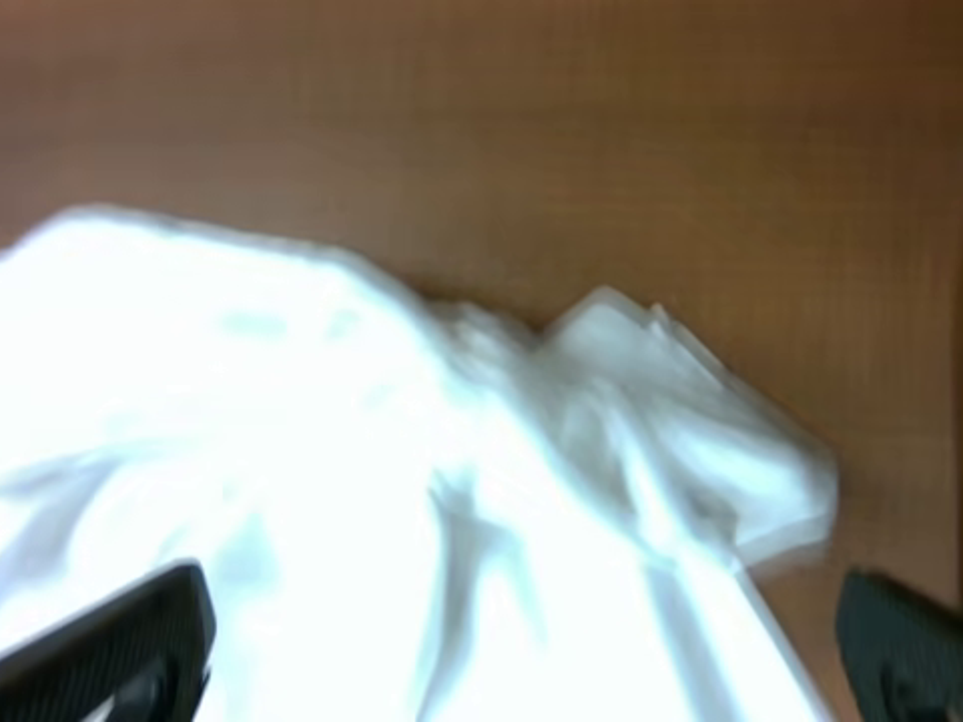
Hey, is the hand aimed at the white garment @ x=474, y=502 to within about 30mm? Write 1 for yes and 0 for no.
0
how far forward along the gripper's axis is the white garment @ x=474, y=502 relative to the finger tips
0.114m
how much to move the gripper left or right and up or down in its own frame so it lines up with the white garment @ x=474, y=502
left by 0.023m and down by 0.069m
